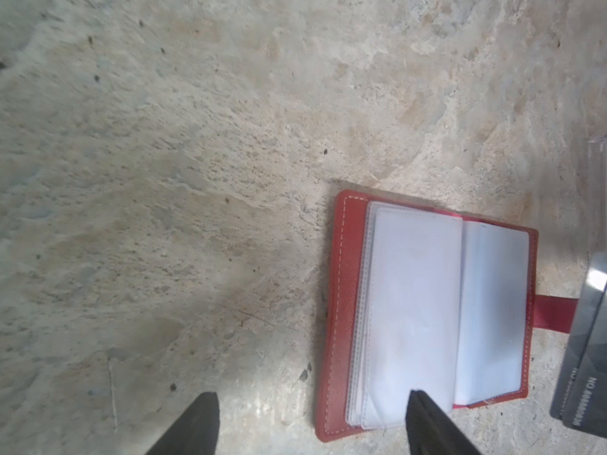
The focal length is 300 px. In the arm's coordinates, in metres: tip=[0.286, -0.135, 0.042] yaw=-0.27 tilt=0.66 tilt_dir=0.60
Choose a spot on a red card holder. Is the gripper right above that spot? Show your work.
Red card holder: at (554, 318)
Where the gripper would land: (276, 366)
Gap right in the image ≈ 0.187 m
Gap up in the image ≈ -0.001 m
Image right, in the arm's axes = (cos(yaw), sin(yaw)) = (cos(-0.27), sin(-0.27)) = (0.964, -0.267)
Image up, in the arm's axes = (-sin(yaw), cos(yaw)) = (0.267, 0.964)
Move = gap right * image right + gap up * image up = 0.187 * (0.964, -0.267) + (-0.001) * (0.267, 0.964) = (0.180, -0.051) m
Goal = tip + move = (0.286, -0.135) + (0.180, -0.051) = (0.466, -0.186) m
Distance to move = sqrt(0.180^2 + (-0.051)^2) = 0.187 m
Lined up (within 0.02 m)? 0.187 >= 0.02, so no
